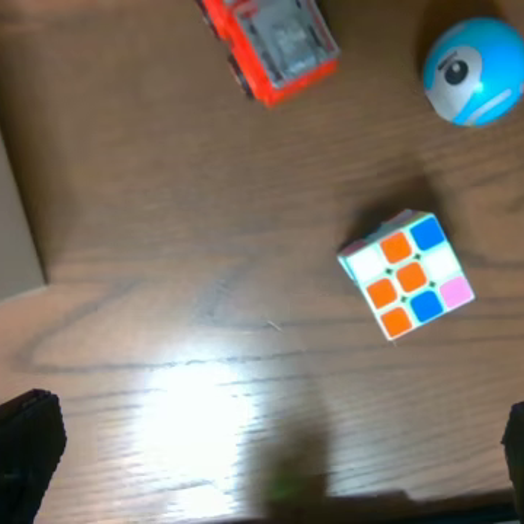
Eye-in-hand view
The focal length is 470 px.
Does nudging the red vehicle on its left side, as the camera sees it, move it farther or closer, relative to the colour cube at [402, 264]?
Closer.
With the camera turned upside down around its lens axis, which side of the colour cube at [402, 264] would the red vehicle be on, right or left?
Right.
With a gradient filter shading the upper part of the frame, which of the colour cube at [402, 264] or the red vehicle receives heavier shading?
The red vehicle.
